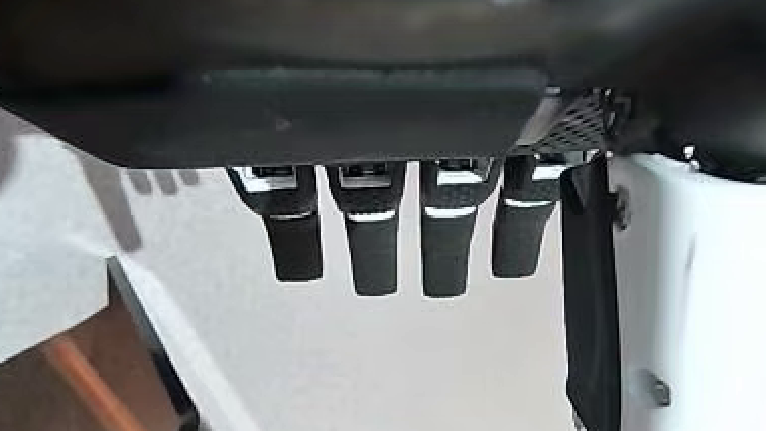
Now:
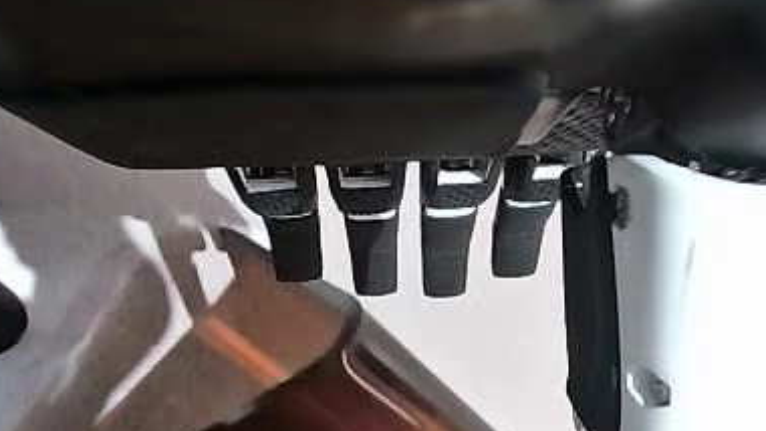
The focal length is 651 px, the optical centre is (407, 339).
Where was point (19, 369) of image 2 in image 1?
out of view
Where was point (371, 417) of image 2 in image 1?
out of view
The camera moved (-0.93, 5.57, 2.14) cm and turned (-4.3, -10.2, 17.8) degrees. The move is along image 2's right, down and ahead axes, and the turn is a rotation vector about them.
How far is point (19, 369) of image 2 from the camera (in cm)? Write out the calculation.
Same point in image 1: out of view, so can't triangulate
Depth: about 57.8 cm
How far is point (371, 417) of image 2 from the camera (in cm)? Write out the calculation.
Same point in image 1: out of view, so can't triangulate
Depth: about 36.4 cm
